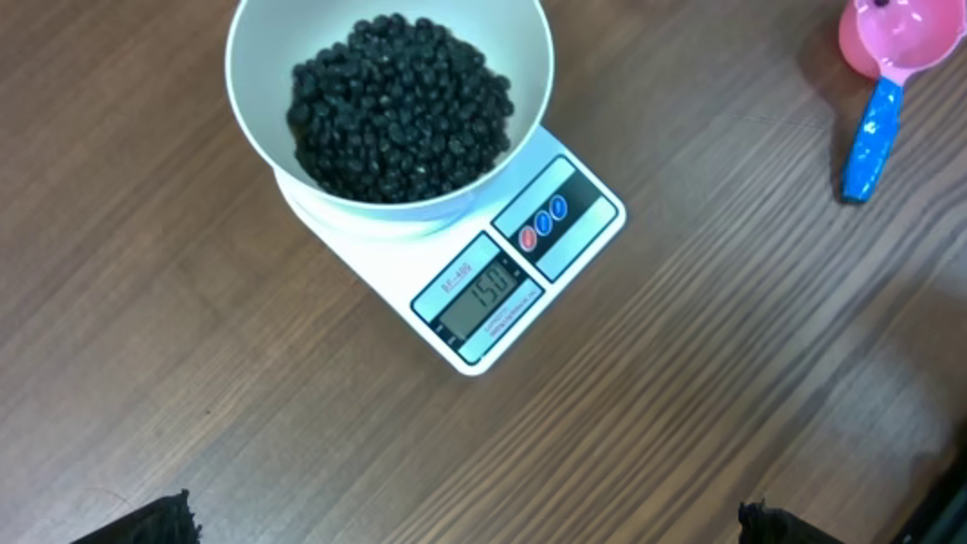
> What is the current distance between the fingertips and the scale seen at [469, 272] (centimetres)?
27.4 cm
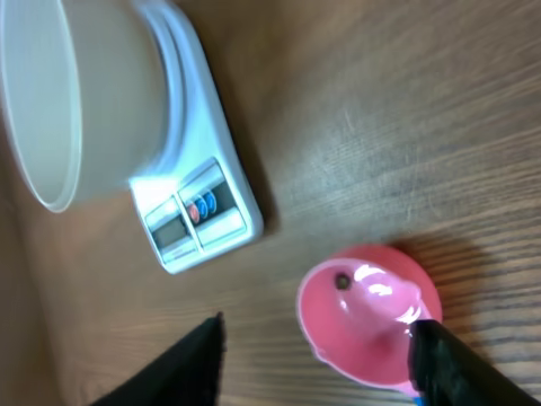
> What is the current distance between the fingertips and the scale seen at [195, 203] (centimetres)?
22.2 cm
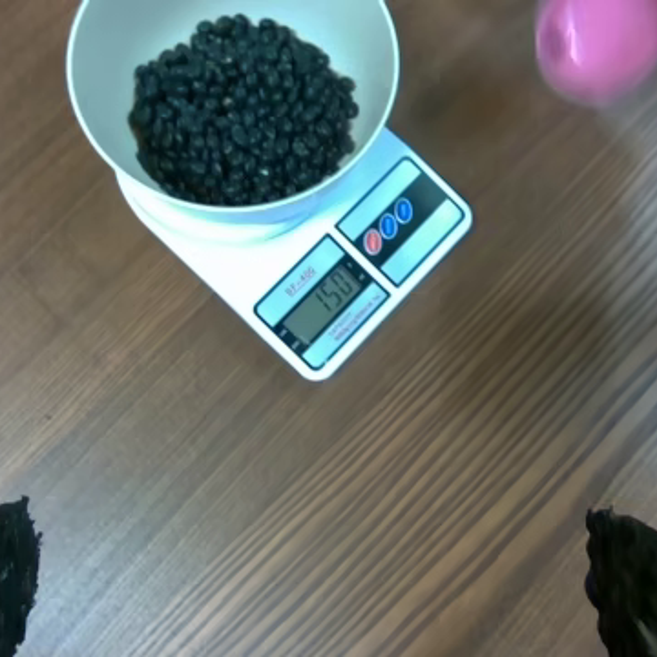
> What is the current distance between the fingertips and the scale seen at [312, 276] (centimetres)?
27.5 cm
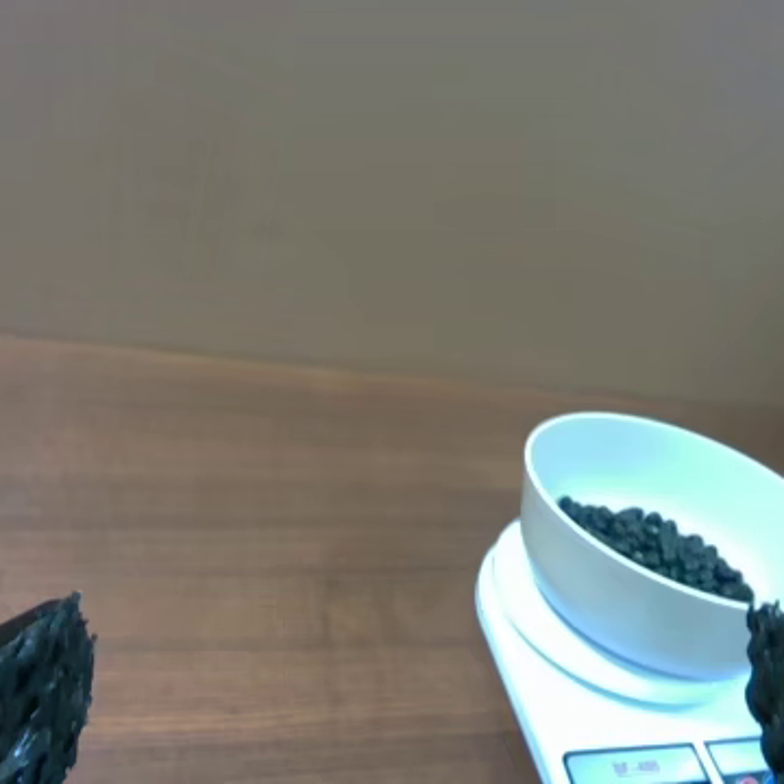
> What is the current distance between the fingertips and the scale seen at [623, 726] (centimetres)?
26.7 cm
